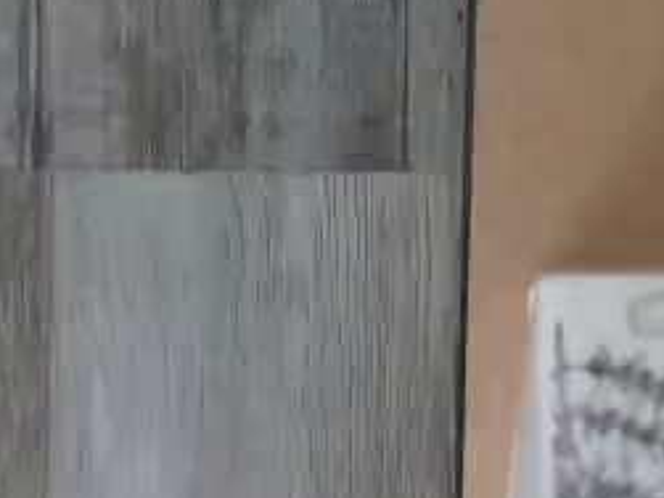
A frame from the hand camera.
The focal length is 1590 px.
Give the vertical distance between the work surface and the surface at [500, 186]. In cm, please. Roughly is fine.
Its height is 0 centimetres.
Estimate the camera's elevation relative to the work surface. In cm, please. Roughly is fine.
It's 30 centimetres up.
